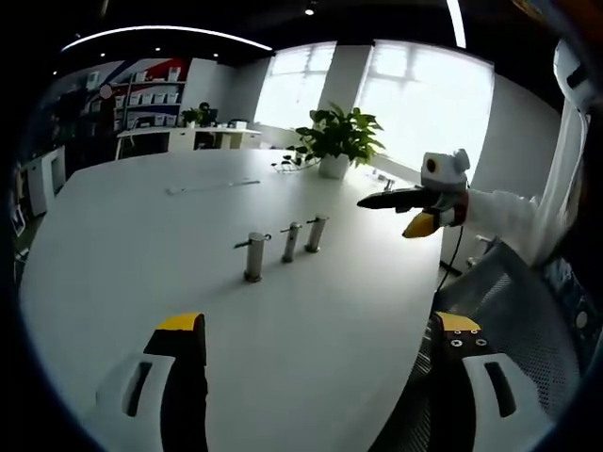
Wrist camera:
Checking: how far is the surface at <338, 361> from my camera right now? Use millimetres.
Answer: 177
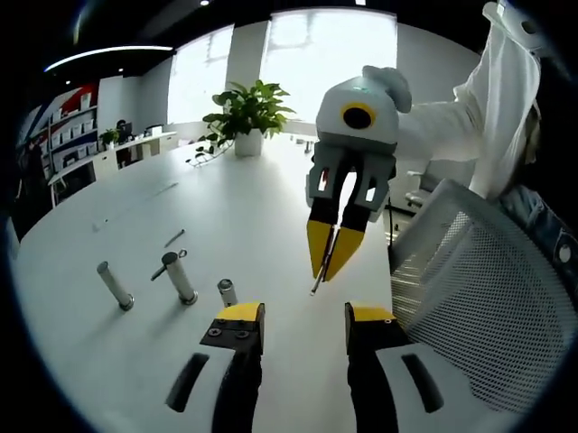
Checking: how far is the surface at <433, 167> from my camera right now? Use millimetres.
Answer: 1600
